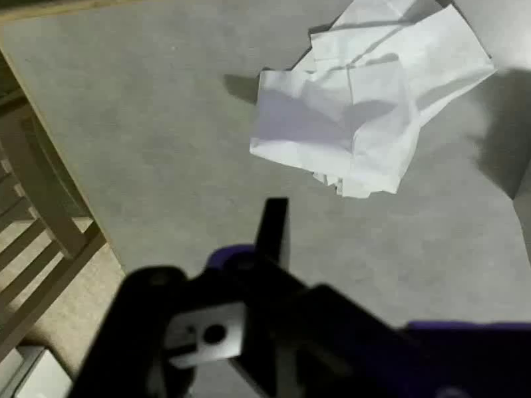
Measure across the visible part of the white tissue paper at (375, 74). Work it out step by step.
Real span ≈ 20.6 cm
Opposite edges: (300, 167), (435, 1)
Span in pixels = sqrt((435 - 300)^2 + (167 - 1)^2) = 214 px
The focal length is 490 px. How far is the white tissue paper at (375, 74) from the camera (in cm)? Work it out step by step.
Depth = focal length * real span / span in pixels = 490 * 20.6 / 214 = 47.2 cm
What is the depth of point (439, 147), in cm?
54.3
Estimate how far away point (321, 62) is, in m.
0.498
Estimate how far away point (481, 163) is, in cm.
54.6
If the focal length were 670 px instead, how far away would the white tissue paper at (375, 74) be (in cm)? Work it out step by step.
Depth = focal length * real span / span in pixels = 670 * 20.6 / 214 = 64.5 cm
